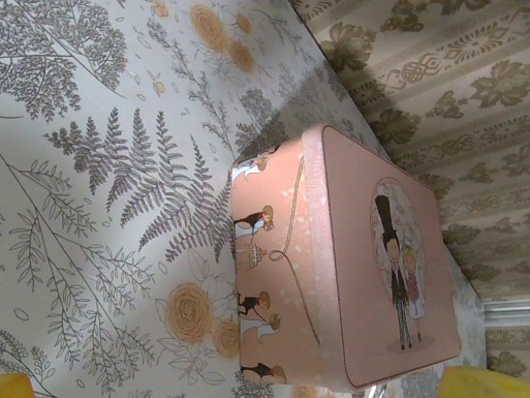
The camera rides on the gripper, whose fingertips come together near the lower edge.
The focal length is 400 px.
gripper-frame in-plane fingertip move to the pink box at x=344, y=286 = right 72mm, down 64mm
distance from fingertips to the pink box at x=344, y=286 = 177mm
